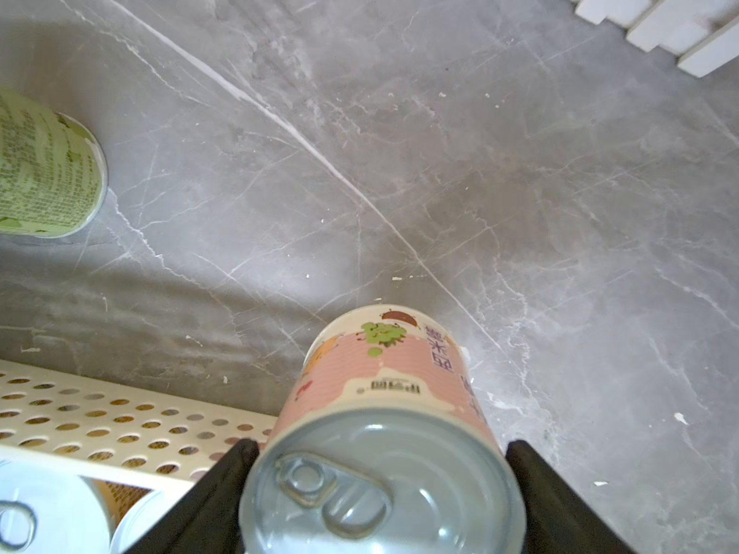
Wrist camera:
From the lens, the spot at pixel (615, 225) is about 0.203 m away.
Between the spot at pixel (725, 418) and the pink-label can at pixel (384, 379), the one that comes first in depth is the pink-label can at pixel (384, 379).
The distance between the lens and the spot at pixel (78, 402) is 0.174 m.
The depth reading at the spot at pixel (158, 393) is 0.203 m.
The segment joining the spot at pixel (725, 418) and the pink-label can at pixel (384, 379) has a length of 0.279 m.
